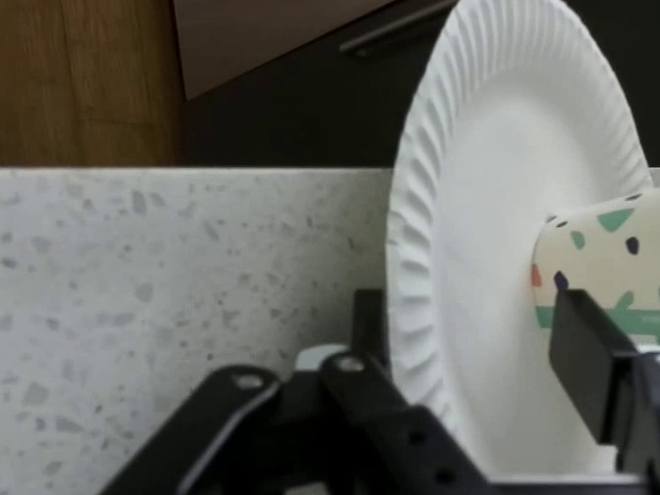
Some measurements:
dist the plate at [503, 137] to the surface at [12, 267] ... 16 cm
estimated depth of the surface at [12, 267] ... 11 cm
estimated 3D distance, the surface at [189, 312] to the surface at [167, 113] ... 104 cm
